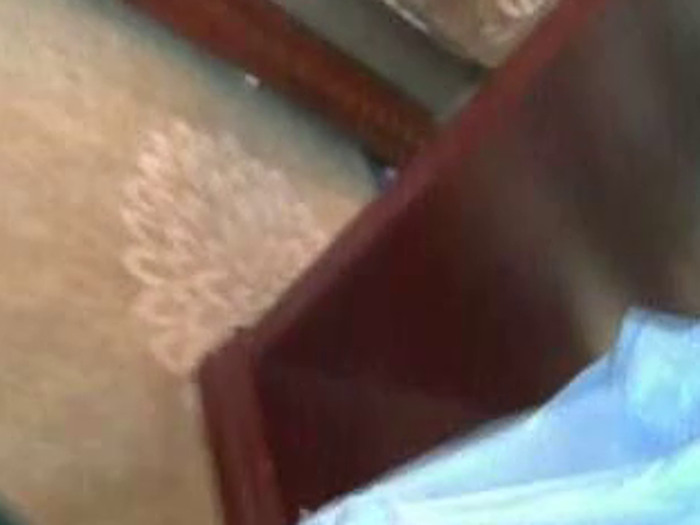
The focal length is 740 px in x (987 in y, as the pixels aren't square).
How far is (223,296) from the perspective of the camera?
2.899ft

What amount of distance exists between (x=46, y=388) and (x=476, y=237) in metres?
0.411

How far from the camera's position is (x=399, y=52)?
1.102 m

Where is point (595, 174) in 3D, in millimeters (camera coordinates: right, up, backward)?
(215, 57, -690)

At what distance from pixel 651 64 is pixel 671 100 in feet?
0.142

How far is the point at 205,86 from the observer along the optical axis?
105.1cm

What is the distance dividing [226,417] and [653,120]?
0.444 m

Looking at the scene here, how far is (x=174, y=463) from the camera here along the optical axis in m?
0.712

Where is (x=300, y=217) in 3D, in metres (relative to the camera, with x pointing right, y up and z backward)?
(-0.077, 0.049, -1.094)

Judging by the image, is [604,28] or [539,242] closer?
[604,28]

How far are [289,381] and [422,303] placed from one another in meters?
0.146

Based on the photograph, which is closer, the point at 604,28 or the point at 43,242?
the point at 604,28

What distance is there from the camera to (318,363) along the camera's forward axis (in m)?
0.757

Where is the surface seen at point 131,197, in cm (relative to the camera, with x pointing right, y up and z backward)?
(-25.6, 5.7, -83.6)

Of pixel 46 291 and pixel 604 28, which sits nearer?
pixel 604 28

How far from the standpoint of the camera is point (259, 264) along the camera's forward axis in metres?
0.969

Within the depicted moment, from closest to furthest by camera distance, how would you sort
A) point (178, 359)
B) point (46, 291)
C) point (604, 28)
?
point (604, 28) < point (46, 291) < point (178, 359)

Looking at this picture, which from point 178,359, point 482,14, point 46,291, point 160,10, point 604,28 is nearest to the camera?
point 604,28

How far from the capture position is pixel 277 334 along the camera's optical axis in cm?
74.0

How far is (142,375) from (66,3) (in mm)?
395

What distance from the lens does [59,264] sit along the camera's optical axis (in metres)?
0.710

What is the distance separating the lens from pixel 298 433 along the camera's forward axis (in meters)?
0.724

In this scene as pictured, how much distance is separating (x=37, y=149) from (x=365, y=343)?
1.251 feet
